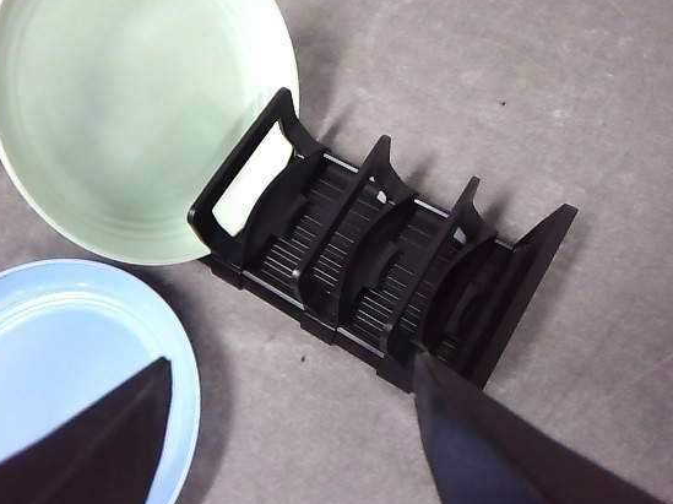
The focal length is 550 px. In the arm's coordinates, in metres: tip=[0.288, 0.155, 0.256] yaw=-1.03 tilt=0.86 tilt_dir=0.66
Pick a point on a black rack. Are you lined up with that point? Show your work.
Black rack: pixel (391, 276)
Where the gripper would land, going straight down: (344, 471)
Error right in the image ≈ 0.037 m
Error up in the image ≈ 0.116 m
Image right, in the arm's axes = (cos(yaw), sin(yaw)) = (cos(-1.03), sin(-1.03)) = (0.515, -0.857)
Image up, in the arm's axes = (-sin(yaw), cos(yaw)) = (0.857, 0.515)
Move = error right * image right + error up * image up = 0.037 * (0.515, -0.857) + 0.116 * (0.857, 0.515) = (0.118, 0.028) m
Target = tip + move = (0.288, 0.155) + (0.118, 0.028) = (0.406, 0.183) m
Length of the move = sqrt(0.118^2 + 0.028^2) = 0.121 m
Lined up (within 0.02 m)? 0.121 >= 0.02, so no
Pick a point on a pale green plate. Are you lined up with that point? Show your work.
Pale green plate: pixel (135, 59)
Where the gripper would land, going straight down: (344, 471)
Error right in the image ≈ -0.110 m
Error up in the image ≈ 0.219 m
Image right, in the arm's axes = (cos(yaw), sin(yaw)) = (cos(-1.03), sin(-1.03)) = (0.515, -0.857)
Image up, in the arm's axes = (-sin(yaw), cos(yaw)) = (0.857, 0.515)
Move = error right * image right + error up * image up = -0.110 * (0.515, -0.857) + 0.219 * (0.857, 0.515) = (0.131, 0.207) m
Target = tip + move = (0.288, 0.155) + (0.131, 0.207) = (0.419, 0.362) m
Length of the move = sqrt(0.131^2 + 0.207^2) = 0.245 m
Lined up (within 0.02 m)? 0.245 >= 0.02, so no
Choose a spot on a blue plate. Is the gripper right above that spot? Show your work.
Blue plate: pixel (39, 340)
Where the gripper would land, going straight down: (344, 471)
Error right in the image ≈ -0.197 m
Error up in the image ≈ 0.081 m
Image right, in the arm's axes = (cos(yaw), sin(yaw)) = (cos(-1.03), sin(-1.03)) = (0.515, -0.857)
Image up, in the arm's axes = (-sin(yaw), cos(yaw)) = (0.857, 0.515)
Move = error right * image right + error up * image up = -0.197 * (0.515, -0.857) + 0.081 * (0.857, 0.515) = (-0.032, 0.211) m
Target = tip + move = (0.288, 0.155) + (-0.032, 0.211) = (0.256, 0.366) m
Length of the move = sqrt((-0.032)^2 + 0.211^2) = 0.213 m
Lined up (within 0.02 m)? 0.213 >= 0.02, so no
